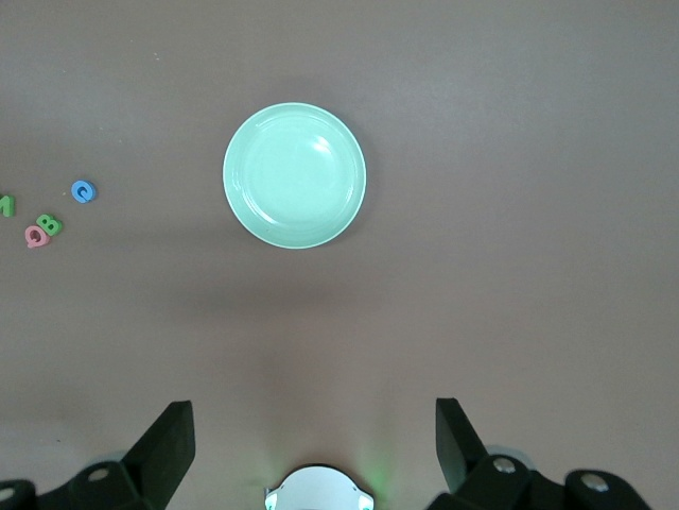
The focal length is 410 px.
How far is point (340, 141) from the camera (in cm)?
56.6
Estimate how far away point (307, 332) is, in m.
0.64
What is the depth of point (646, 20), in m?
0.52
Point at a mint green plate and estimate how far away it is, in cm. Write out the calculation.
Pixel: (293, 159)
Edges: (294, 103), (294, 248)
Span in pixels = 248 - 103 = 145 px
Real span ≈ 19.7 cm
Distance = focal length · real span / span in pixels = 410 · 19.7 / 145 = 55.7 cm
